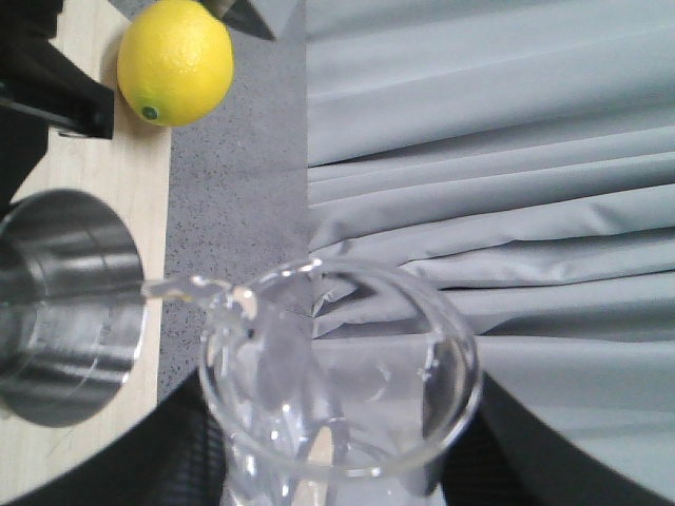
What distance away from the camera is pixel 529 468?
69 mm

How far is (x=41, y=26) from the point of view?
0.13 m

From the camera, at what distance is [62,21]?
27.2cm

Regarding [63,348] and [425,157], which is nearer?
[63,348]

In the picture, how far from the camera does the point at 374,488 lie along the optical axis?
7.3 cm

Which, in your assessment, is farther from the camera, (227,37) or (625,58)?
(625,58)

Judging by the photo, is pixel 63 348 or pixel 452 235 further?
pixel 452 235

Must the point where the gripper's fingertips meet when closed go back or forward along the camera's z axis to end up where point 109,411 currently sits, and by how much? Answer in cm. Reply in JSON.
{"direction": "forward", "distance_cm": 16.5}

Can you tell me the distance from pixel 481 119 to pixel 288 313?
604mm

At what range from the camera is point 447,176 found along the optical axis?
2.086 feet

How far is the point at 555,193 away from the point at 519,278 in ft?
0.36

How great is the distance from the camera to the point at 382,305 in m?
0.11

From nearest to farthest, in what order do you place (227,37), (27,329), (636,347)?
(27,329)
(227,37)
(636,347)

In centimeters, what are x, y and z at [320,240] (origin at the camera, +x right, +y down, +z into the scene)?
(-2.8, -0.1, 68.5)

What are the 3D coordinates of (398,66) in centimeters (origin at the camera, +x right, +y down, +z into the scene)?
(8.0, -24.6, 72.9)

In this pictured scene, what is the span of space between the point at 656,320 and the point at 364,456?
54.3cm

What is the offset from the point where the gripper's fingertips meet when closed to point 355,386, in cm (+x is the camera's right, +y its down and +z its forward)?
(0.3, 0.4, 1.0)

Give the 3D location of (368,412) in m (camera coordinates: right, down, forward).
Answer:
(0.007, 0.041, 0.124)

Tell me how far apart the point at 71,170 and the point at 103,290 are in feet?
0.59

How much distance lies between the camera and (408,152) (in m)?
0.69

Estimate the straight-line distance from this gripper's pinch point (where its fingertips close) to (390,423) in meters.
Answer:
0.02

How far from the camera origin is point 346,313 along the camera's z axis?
11.2 cm

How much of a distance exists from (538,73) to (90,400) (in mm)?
645

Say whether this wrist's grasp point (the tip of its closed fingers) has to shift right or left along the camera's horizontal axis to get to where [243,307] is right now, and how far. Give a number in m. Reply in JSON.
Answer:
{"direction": "left", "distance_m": 0.019}

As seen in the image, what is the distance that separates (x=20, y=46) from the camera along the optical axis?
0.458 feet

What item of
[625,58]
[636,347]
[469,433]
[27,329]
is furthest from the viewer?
[625,58]

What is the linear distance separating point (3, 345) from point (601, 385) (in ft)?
1.92
